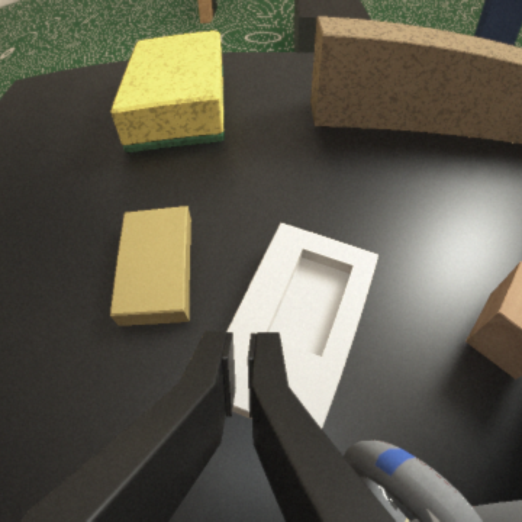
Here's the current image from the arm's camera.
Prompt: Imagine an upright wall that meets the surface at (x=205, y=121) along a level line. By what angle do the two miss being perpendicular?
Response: 90 deg

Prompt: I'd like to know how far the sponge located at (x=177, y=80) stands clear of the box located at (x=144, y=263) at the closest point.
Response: 6.3 cm

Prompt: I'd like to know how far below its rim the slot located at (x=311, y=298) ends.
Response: 0.8 cm

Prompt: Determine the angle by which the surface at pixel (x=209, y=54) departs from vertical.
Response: 88 deg

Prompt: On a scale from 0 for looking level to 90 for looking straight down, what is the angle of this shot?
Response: 57 deg

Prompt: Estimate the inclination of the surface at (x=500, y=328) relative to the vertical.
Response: 0 deg

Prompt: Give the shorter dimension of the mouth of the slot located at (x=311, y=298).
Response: 2.4 cm

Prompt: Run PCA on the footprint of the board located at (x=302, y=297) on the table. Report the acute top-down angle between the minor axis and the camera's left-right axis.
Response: 25 deg

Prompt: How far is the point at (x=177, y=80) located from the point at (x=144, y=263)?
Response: 12.5 cm

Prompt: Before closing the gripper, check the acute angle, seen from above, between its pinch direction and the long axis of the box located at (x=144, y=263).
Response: 84 deg

